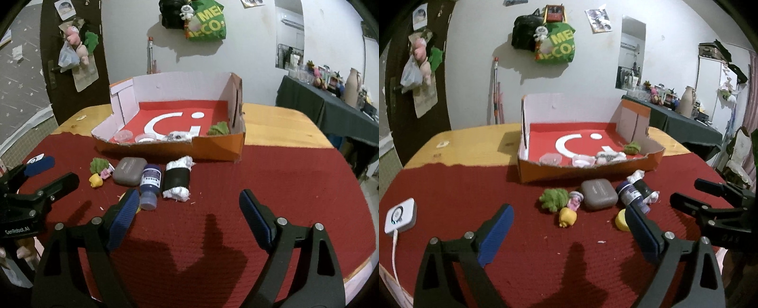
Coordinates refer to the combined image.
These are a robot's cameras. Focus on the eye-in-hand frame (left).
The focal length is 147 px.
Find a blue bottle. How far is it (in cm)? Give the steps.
Position in the image: (150, 181)
Edges: (139, 185), (160, 188)
Apparent size = √((160 - 139)² + (188 - 185)²) = 21 px
Real size ≈ 2.5 cm
Depth = focal length × real size / apparent size = 147 × 2.5 / 21 = 17.5 cm
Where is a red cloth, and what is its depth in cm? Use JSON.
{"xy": [284, 185], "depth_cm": 17.3}
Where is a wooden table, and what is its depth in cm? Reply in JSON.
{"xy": [272, 118], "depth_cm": 34.8}
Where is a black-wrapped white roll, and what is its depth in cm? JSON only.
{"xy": [178, 178], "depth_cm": 17.6}
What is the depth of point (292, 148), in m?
0.236
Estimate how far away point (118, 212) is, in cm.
7.5
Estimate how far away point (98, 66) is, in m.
1.151
